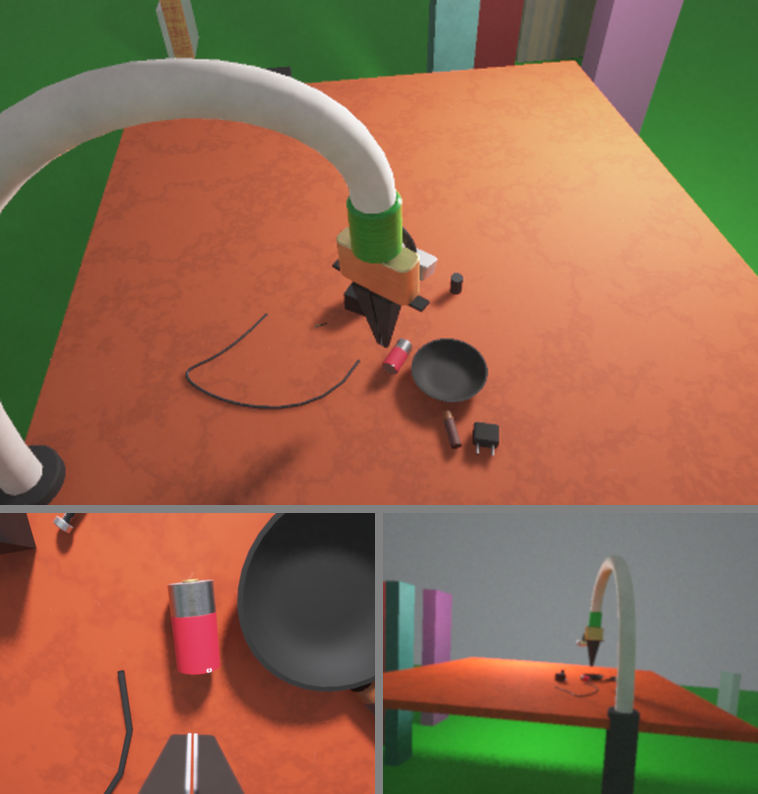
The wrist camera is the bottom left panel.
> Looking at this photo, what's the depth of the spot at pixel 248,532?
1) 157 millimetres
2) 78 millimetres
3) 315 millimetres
1
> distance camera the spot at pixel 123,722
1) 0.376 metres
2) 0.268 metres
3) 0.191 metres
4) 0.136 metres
3
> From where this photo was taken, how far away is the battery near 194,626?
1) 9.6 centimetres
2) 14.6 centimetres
2
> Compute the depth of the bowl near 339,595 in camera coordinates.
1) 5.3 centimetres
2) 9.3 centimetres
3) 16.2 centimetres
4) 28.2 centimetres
3
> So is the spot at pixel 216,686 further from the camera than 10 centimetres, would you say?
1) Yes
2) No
1
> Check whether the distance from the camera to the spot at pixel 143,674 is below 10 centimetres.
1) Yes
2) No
2
